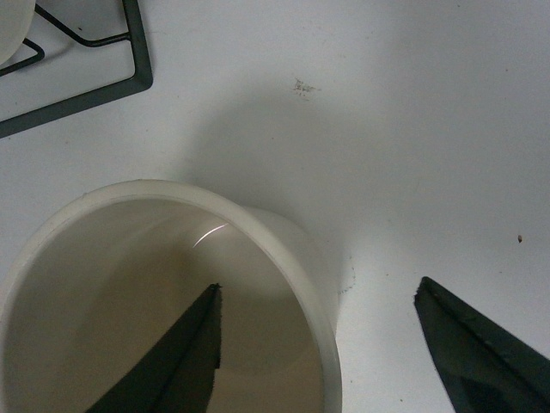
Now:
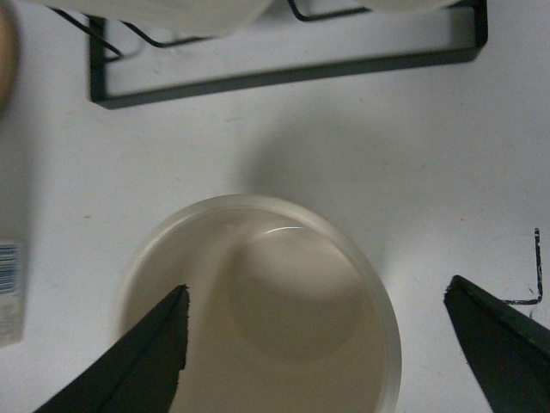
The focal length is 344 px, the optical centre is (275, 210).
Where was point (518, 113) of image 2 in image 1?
[197, 128]
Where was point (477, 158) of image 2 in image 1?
[171, 177]
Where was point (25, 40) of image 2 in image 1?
out of view
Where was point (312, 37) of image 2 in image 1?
[20, 89]
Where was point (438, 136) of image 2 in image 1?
[137, 162]
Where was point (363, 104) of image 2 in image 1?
[74, 144]
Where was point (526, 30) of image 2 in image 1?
[190, 51]
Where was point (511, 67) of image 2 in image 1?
[185, 87]
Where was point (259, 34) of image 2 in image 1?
out of view
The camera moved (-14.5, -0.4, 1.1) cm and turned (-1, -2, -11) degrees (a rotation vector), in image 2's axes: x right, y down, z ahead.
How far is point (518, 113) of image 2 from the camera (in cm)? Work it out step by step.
Same point in image 1: (197, 128)
Lens distortion: small
Corrected for the turn = (197, 128) rotated by (1, 2, 11) degrees = (227, 110)
Disparity in x = 227 - 518 = -291 px
Pixels from centre = 227 - 275 = -48 px
Depth = (focal length * move right - pixels from centre * move ahead) / disparity = (344 * (-14.5) - (-48) * 1.1) / (-291) = (-4988 - (-52.8)) / (-291) = -4935.2 / (-291) = 17.0 cm
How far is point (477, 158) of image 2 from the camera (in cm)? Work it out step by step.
Same point in image 1: (171, 177)
Lens distortion: small
Corrected for the turn = (171, 177) rotated by (1, 2, 11) degrees = (192, 153)
Disparity in x = 192 - 477 = -285 px
Pixels from centre = 192 - 275 = -83 px
Depth = (focal length * move right - pixels from centre * move ahead) / disparity = (344 * (-14.5) - (-83) * 1.1) / (-285) = (-4988 - (-91.3)) / (-285) = -4896.7 / (-285) = 17.2 cm
